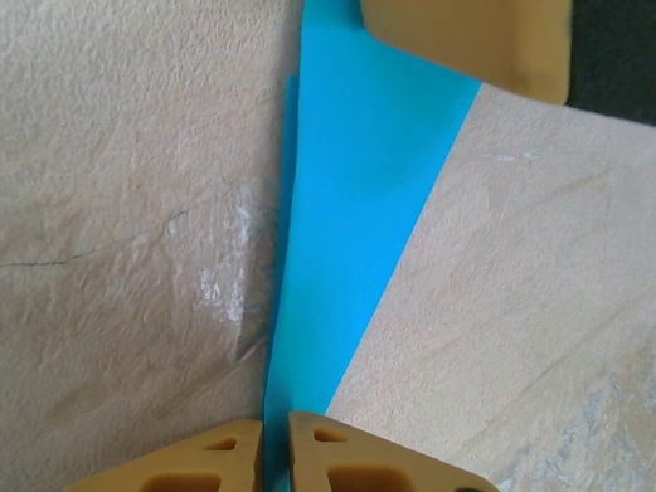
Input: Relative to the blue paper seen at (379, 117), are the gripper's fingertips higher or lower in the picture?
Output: lower
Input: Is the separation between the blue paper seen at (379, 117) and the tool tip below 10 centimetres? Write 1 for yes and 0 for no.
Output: 1
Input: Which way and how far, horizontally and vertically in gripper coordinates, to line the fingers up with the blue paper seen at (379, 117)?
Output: right by 2.0 centimetres and up by 5.5 centimetres
